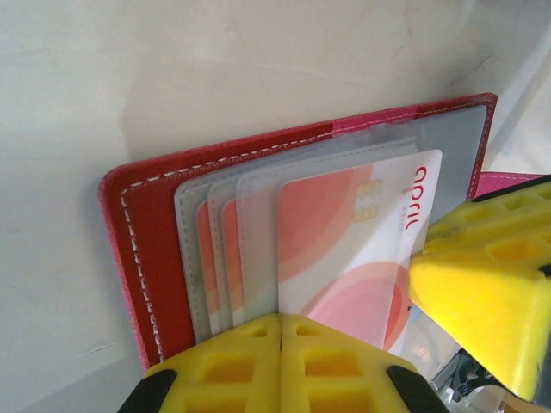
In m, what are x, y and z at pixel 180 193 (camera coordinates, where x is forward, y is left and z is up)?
(0.065, 0.018, 0.002)

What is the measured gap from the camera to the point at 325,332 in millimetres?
79

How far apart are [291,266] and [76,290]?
4.8 cm

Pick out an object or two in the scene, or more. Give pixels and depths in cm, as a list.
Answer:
- red card holder [146,224]: 6.3 cm

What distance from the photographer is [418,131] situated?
114 mm

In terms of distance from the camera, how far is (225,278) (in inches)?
3.01

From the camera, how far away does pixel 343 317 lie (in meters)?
0.109

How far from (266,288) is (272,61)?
54mm

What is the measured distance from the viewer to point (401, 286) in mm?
120

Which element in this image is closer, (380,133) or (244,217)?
(244,217)

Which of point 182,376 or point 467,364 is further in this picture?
point 467,364

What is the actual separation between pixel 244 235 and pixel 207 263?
10mm

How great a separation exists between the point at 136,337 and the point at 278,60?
0.067 m

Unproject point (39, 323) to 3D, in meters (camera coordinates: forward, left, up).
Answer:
(0.060, 0.042, -0.021)

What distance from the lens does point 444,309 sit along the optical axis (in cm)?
10.1

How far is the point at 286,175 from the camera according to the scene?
77 millimetres

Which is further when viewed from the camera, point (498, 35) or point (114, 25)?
point (498, 35)

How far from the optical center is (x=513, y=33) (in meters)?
0.148
